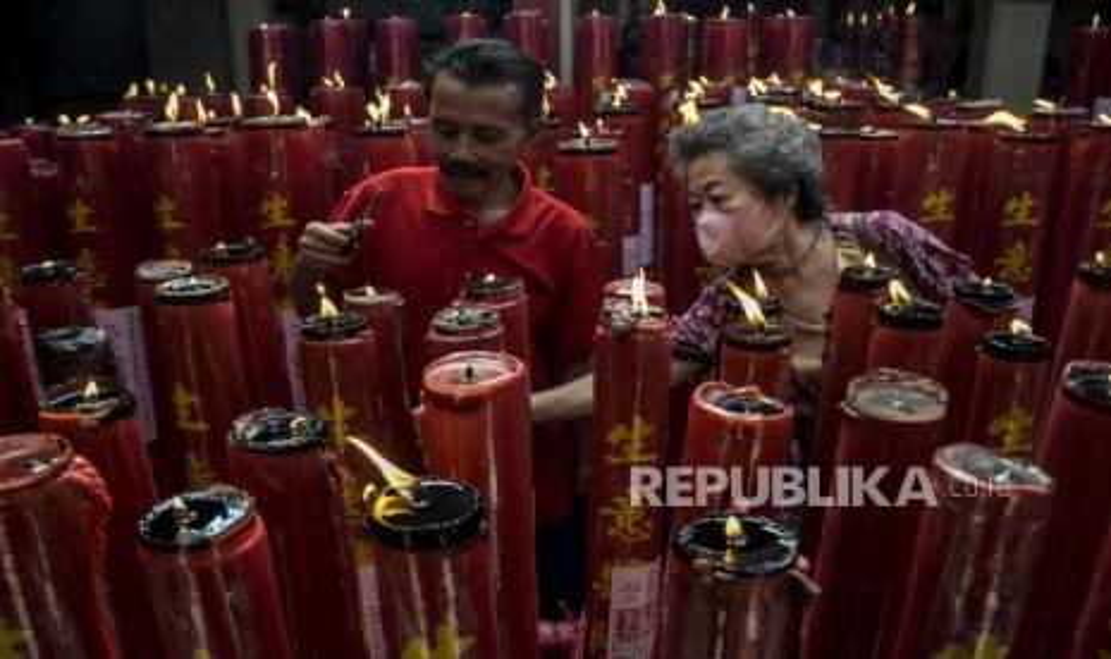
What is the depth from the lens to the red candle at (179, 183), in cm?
182.0
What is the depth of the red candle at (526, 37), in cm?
386.9
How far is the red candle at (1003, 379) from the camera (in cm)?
87.5
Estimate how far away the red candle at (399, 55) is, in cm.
396.9
